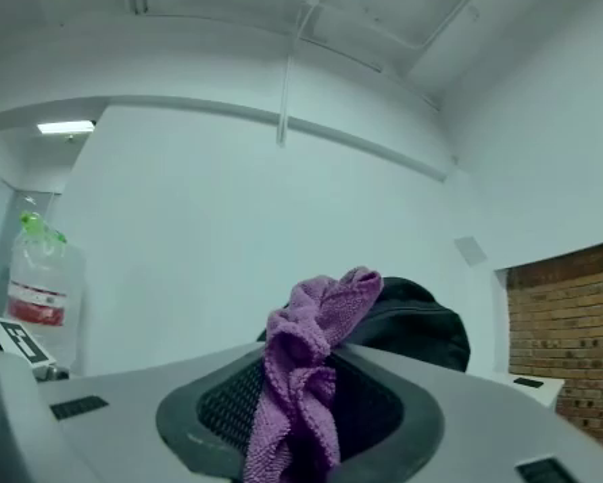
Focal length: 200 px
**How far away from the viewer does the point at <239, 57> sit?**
That's 1034 mm.

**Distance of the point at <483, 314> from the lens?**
Looks like 1014 mm.

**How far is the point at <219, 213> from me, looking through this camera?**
It's roughly 804 mm from the lens.

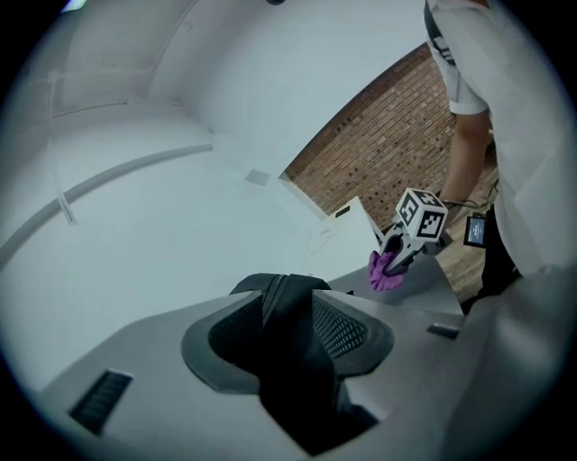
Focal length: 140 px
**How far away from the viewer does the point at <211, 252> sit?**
That's 669 mm.

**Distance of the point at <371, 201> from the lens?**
Looks like 1364 mm.

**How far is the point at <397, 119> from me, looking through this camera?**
It's roughly 866 mm from the lens.

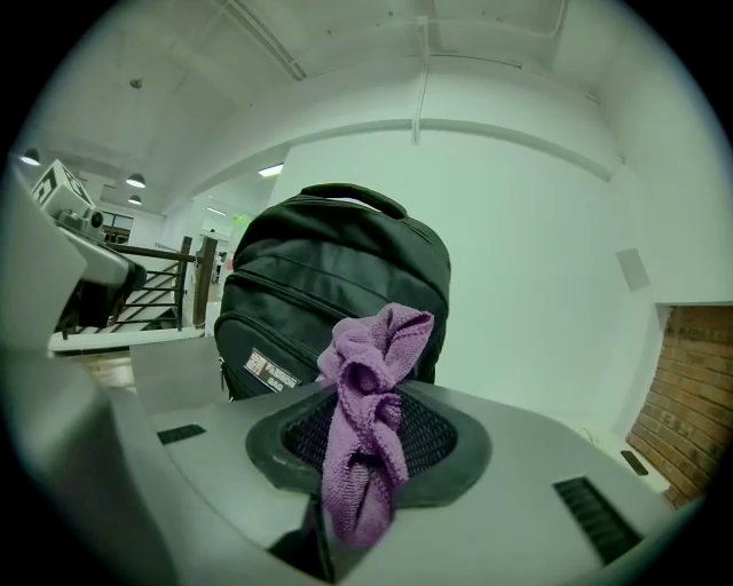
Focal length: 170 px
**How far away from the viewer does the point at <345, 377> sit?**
That's 88 mm.

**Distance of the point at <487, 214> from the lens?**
Looks like 655 mm.

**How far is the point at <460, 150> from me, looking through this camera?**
It's roughly 685 mm from the lens.

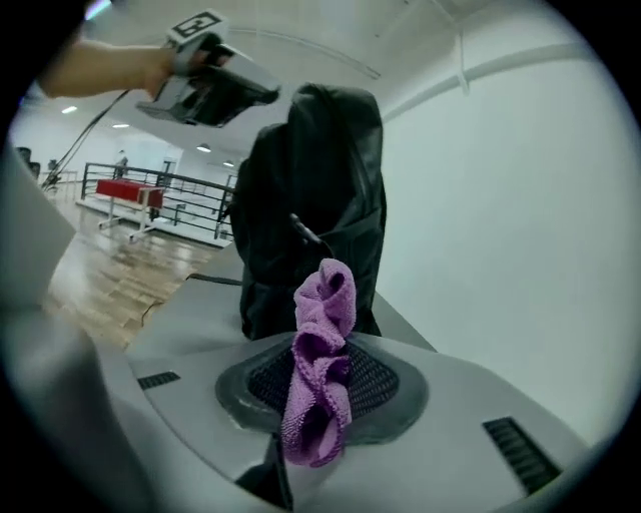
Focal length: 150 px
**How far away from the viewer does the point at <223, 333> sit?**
That's 268 mm.

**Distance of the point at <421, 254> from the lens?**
Looks like 594 mm.

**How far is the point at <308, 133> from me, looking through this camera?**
It's roughly 160 mm from the lens.

